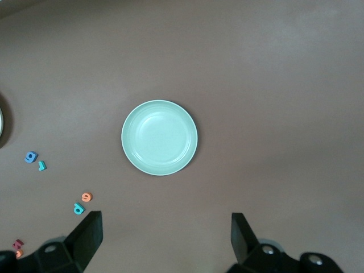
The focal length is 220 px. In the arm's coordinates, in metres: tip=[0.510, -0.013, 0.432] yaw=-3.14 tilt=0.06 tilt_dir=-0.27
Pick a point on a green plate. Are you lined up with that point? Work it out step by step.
Green plate: pixel (160, 138)
Spot straight below the gripper: (186, 143)
Gap right in the image ≈ -0.071 m
Gap up in the image ≈ 0.014 m
Image right, in the arm's axes = (cos(yaw), sin(yaw)) = (cos(-3.14), sin(-3.14)) = (-1.000, -0.002)
Image up, in the arm's axes = (-sin(yaw), cos(yaw)) = (0.002, -1.000)
Move = gap right × image right + gap up × image up = -0.071 × (-1.000, -0.002) + 0.014 × (0.002, -1.000) = (0.071, -0.014) m
Target = tip + move = (0.510, -0.013) + (0.071, -0.014) = (0.581, -0.027) m
Distance to move = √(0.071² + (-0.014)²) = 0.072 m
Lined up (within 0.02 m)? 0.072 ≥ 0.02, so no
